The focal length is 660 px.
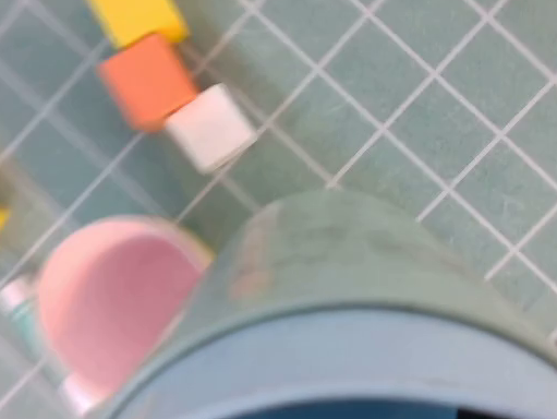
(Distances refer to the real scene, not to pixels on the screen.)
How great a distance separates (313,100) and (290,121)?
0.058ft

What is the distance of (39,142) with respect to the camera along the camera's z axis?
38.8cm

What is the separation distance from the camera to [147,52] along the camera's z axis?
343 millimetres

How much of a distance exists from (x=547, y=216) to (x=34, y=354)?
310 mm

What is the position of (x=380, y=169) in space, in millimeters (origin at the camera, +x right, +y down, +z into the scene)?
(59, -23, 384)

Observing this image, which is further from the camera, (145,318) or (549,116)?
(549,116)

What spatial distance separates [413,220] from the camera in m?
0.386

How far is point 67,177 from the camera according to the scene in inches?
15.26

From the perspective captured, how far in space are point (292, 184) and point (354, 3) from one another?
0.110m

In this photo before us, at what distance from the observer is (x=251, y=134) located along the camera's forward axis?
346 mm

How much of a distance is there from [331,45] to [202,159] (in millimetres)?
106

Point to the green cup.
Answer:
(354, 255)

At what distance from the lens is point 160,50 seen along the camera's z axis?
0.343m

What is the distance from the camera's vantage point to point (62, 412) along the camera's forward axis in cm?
39.2

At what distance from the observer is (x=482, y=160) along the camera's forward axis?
0.383 meters

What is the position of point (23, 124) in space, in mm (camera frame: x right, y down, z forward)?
(-151, -50, 388)

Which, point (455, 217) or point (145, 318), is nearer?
point (145, 318)
